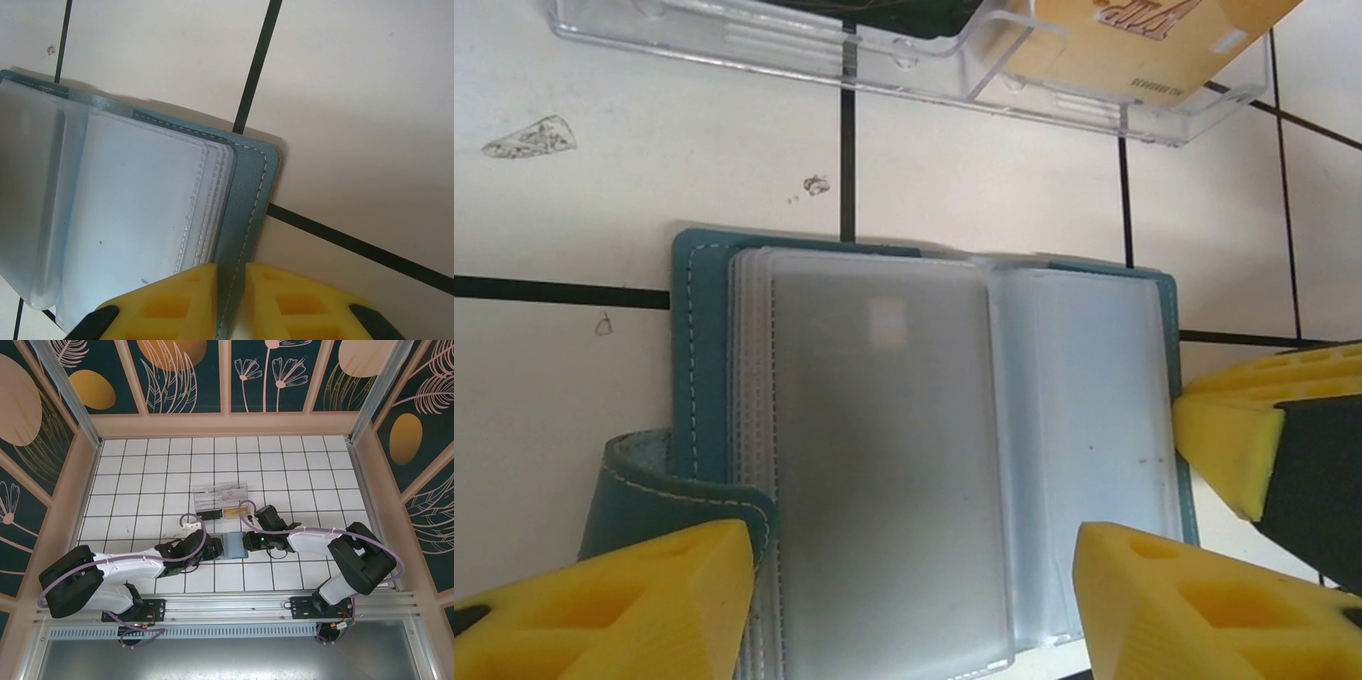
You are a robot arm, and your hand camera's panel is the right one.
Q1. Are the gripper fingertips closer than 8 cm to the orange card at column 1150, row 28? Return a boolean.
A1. false

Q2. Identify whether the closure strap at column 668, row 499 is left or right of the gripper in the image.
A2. left

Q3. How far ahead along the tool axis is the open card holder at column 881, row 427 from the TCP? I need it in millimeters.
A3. ~33 mm

